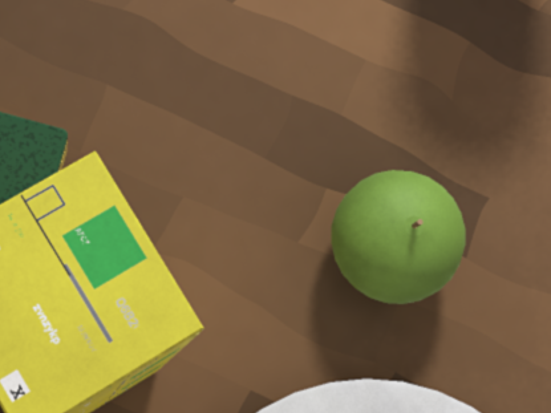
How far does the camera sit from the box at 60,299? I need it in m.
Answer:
0.431
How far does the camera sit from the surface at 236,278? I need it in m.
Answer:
0.645
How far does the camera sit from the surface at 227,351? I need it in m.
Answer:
0.637
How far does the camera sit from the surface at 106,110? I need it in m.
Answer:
0.650
